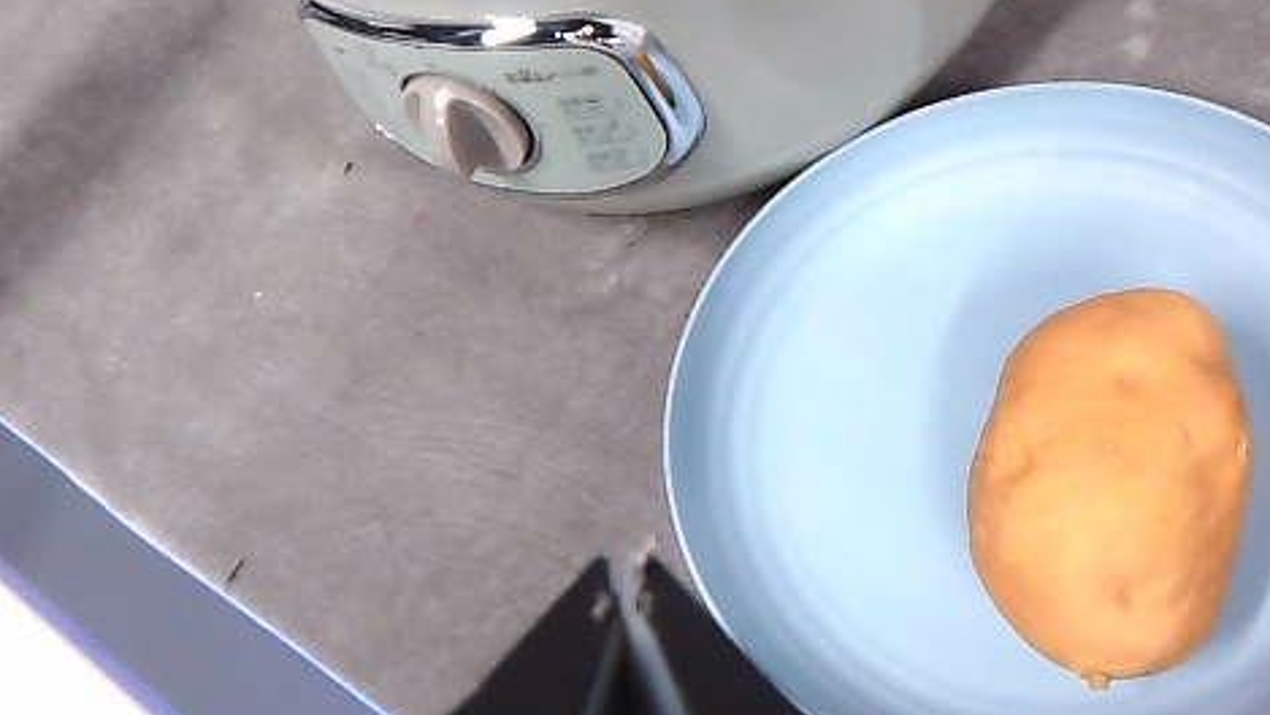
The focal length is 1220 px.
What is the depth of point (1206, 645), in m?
0.303
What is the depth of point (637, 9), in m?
0.306
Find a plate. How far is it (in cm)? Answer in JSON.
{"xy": [859, 318], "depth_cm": 37.0}
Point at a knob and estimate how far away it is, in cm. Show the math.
Position in the image: (475, 134)
Endpoints: (401, 95), (532, 161)
Apparent size = √((532 − 401)² + (161 − 95)²) = 147 px
Physical size ≈ 4.1 cm
Distance from the camera = focal length × physical size ÷ apparent size = 1220 × 4.1 ÷ 147 = 34.0 cm
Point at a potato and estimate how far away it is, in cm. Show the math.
Position in the image: (1111, 464)
Endpoints: (1110, 296), (1110, 681)
Apparent size = 681 − 296 = 385 px
Physical size ≈ 9.0 cm
Distance from the camera = focal length × physical size ÷ apparent size = 1220 × 9.0 ÷ 385 = 28.5 cm
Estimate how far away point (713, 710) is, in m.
0.095
